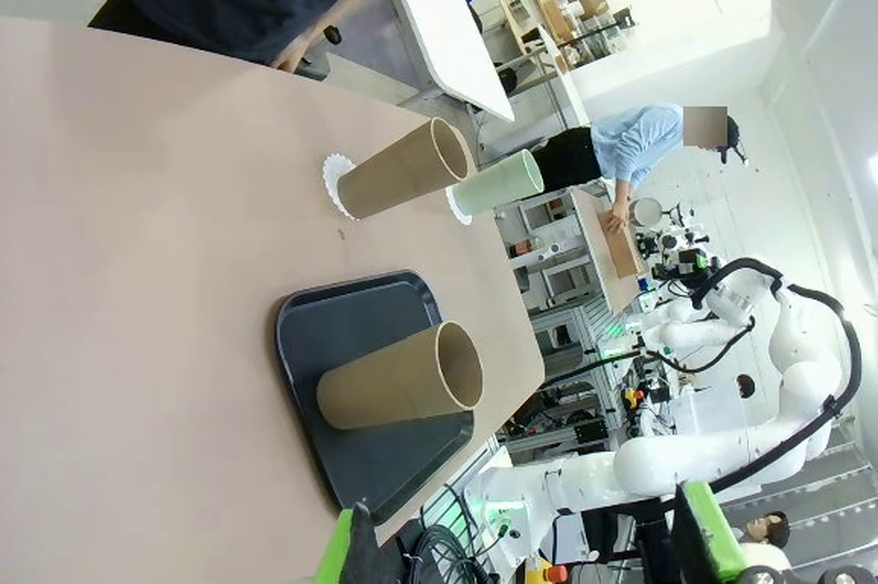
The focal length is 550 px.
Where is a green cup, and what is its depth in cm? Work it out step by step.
Pixel: (512, 178)
Endpoints: (457, 203), (538, 168)
Size in the image = sqrt((538 - 457)^2 + (203 - 168)^2) = 88 px
Real size ≈ 16.7 cm
Depth = focal length * real size / size in the image = 550 * 16.7 / 88 = 104.4 cm
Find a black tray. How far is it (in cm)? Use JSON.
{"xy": [337, 323], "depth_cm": 61.9}
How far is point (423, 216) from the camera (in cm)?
88.8
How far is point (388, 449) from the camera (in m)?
0.64
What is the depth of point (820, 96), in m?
3.78
